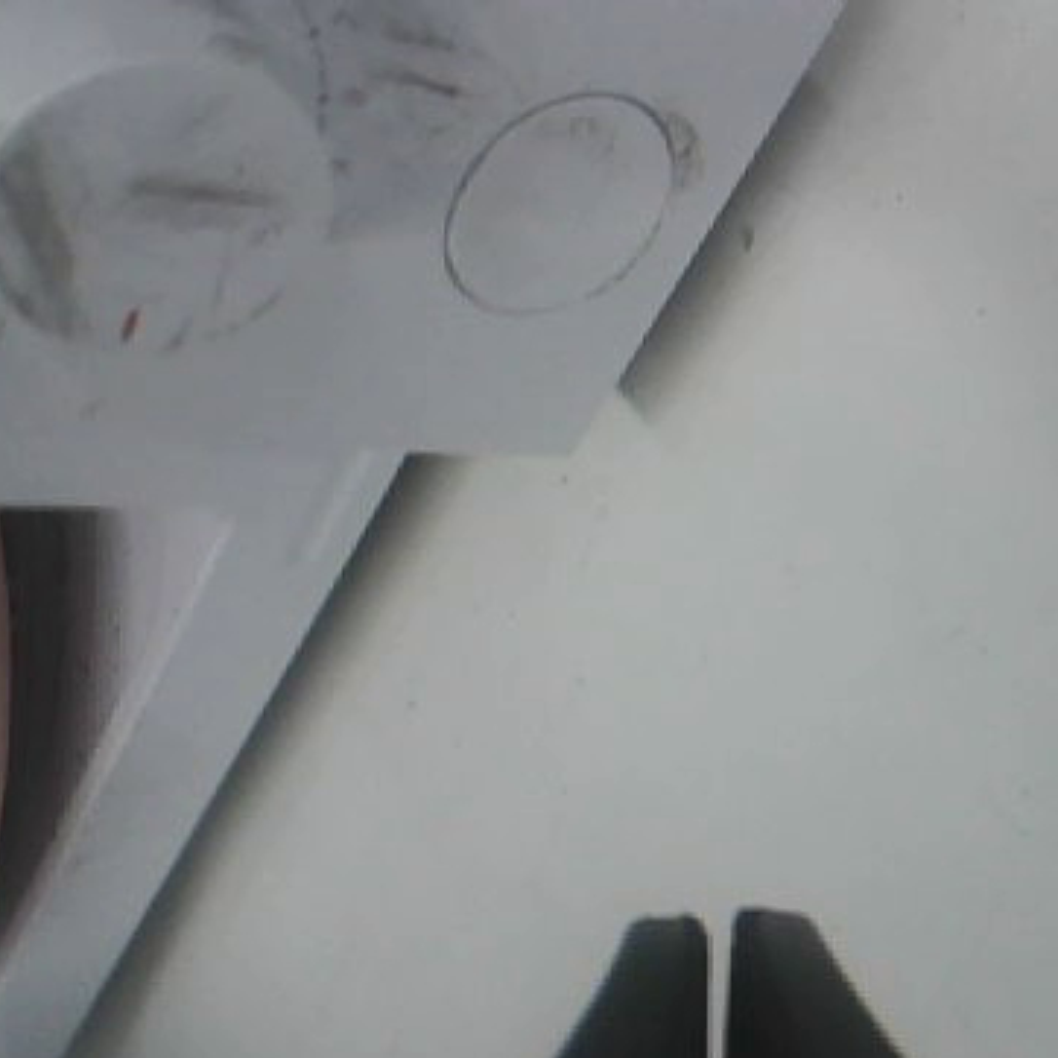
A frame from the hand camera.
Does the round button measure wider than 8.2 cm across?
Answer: No
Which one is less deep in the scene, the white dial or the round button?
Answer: The white dial
